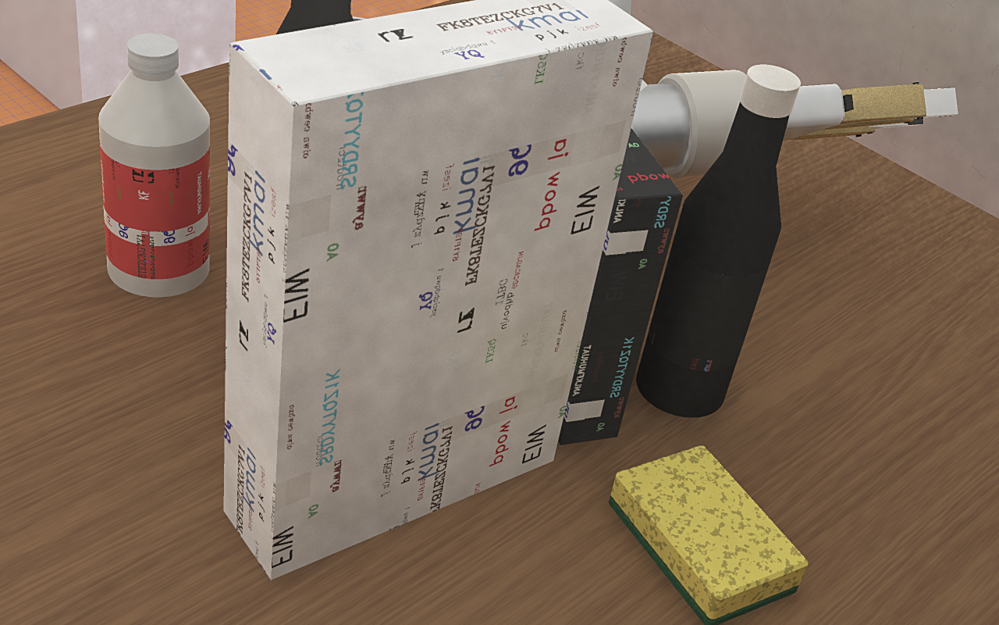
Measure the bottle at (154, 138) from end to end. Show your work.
Physical size ≈ 17.3 cm
Edges: (154, 33), (154, 296)
Apparent size = 296 − 33 = 263 px
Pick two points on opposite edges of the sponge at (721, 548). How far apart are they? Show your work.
Physical size ≈ 10.3 cm
Edges: (652, 461), (765, 604)
Apparent size = √((765 − 652)² + (604 − 461)²) = 182 px
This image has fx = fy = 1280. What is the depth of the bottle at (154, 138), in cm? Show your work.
Depth = focal length × physical size / apparent size = 1280 × 17.3 / 263 = 84.2 cm
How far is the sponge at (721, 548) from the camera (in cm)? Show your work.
Depth = focal length × physical size / apparent size = 1280 × 10.3 / 182 = 72.4 cm
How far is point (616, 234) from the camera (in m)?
0.698
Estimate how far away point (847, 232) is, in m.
1.038
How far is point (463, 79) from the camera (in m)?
0.553
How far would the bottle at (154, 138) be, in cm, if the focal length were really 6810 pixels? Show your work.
Depth = focal length × physical size / apparent size = 6810 × 17.3 / 263 = 448.0 cm
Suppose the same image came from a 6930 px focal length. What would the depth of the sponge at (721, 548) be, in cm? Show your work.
Depth = focal length × physical size / apparent size = 6930 × 10.3 / 182 = 392.2 cm
